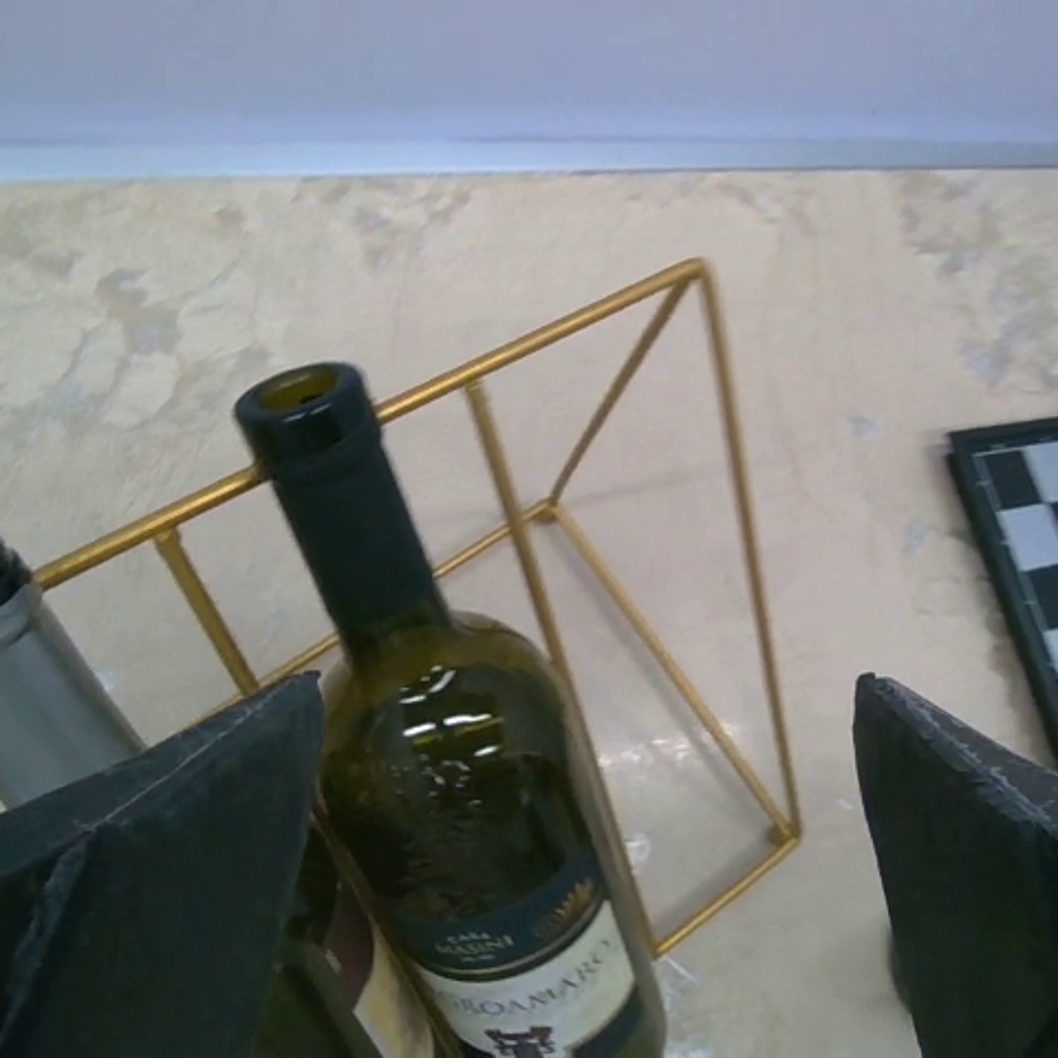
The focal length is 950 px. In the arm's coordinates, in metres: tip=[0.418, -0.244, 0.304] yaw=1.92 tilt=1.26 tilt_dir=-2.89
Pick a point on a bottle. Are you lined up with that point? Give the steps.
Bottle: at (457, 781)
Where the gripper would land if lowered straight down: (478, 790)
Gap right in the image ≈ -0.006 m
Gap up in the image ≈ 0.002 m
Image right, in the arm's axes = (cos(yaw), sin(yaw)) = (cos(1.92), sin(1.92)) = (-0.342, 0.940)
Image up, in the arm's axes = (-sin(yaw), cos(yaw)) = (-0.940, -0.342)
Move = gap right × image right + gap up × image up = -0.006 × (-0.342, 0.940) + 0.002 × (-0.940, -0.342) = (0.000, -0.006) m
Goal = tip + move = (0.418, -0.244) + (0.000, -0.006) = (0.418, -0.250) m
Length of the move = √(0.000² + (-0.006)²) = 0.006 m
Lined up (within 0.02 m)? 0.006 < 0.02, so yes
